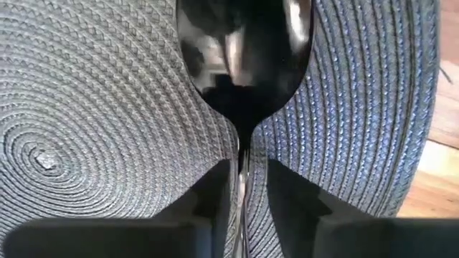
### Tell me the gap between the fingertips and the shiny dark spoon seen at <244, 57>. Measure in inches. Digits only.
2.0

